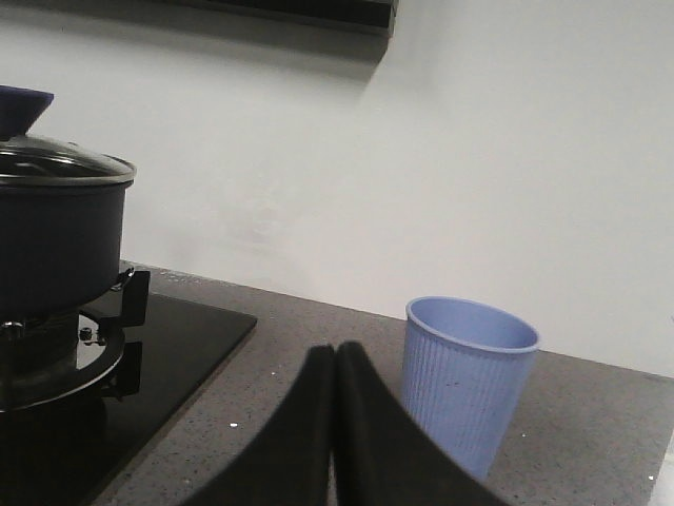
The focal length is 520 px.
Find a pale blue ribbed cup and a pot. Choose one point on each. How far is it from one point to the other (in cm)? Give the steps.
Pale blue ribbed cup: at (469, 350), depth ≈ 28.4 cm
Pot: at (61, 190), depth ≈ 30.8 cm
Gap across the image ≈ 25.1 cm
Depth gap = 30.8 - 28.4 = 2.4 cm
Distance = √(gap across the image² + depth gap²) = √(25.1² + 2.4²) = 25.2 cm
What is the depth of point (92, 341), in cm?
40.6
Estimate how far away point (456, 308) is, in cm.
35.9
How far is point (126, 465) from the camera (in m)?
0.303
